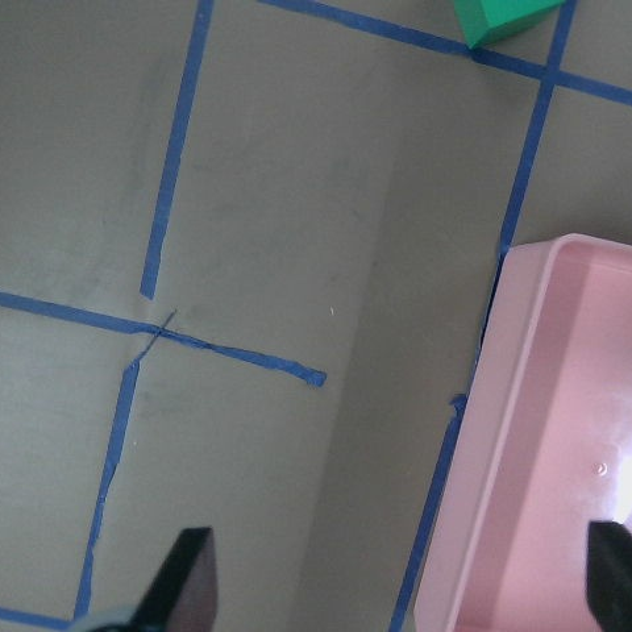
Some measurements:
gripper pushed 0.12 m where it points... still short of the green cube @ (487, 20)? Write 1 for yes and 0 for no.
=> 1
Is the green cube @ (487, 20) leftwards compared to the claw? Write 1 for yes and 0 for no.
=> 0
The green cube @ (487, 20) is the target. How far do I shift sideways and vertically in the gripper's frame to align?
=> 0.068 m to the right, then 0.214 m up.
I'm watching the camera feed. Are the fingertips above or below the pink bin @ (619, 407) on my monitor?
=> Below.
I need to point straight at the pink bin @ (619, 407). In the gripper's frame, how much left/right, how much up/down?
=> 0.185 m to the right, then 0.040 m down.
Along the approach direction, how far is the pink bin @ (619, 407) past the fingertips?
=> Approximately 0.295 m.
